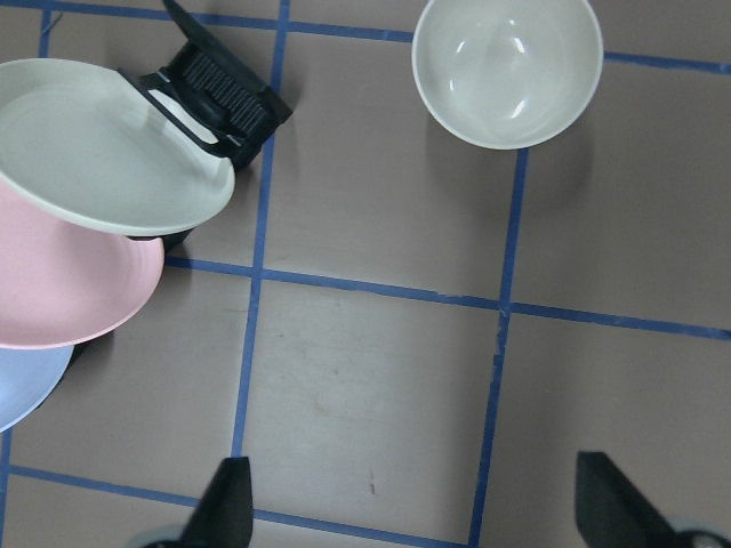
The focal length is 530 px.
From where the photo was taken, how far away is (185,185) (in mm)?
470

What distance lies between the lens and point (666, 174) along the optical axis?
484mm

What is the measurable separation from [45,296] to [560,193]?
46.4 cm

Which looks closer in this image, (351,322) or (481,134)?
(481,134)

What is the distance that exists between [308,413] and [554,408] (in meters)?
0.23

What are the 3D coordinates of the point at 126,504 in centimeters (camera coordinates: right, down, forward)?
(-24.7, 23.3, 53.9)

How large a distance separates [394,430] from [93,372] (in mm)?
310

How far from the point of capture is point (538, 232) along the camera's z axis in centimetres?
49.6

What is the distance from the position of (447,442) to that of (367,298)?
0.16 m

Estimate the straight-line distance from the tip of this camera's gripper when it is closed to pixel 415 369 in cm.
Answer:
35.3

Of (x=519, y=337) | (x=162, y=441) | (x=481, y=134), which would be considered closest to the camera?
(x=481, y=134)

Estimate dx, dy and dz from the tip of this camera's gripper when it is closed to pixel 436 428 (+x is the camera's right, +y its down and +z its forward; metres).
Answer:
(0.053, 0.090, 0.351)

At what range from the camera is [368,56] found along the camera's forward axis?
19.72 inches

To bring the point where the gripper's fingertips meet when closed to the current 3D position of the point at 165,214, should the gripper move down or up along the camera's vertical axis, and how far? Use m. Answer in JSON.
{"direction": "up", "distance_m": 0.107}

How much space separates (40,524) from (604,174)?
0.66 meters

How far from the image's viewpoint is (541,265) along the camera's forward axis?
1.629 ft

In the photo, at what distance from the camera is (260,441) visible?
52.5 cm

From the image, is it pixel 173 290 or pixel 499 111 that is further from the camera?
pixel 173 290

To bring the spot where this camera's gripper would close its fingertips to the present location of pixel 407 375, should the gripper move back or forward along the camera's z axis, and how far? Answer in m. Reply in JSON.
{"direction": "forward", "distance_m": 0.351}

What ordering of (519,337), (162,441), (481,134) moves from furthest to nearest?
1. (162,441)
2. (519,337)
3. (481,134)

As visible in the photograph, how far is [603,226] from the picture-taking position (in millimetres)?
491

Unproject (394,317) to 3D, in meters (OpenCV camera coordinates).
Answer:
(0.025, 0.040, 0.510)

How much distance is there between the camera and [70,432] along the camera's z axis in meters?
0.54

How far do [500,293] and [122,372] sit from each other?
383mm

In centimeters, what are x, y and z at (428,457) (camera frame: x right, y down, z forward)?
(5.8, 17.5, 51.3)

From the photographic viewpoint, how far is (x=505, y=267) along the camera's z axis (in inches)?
19.67
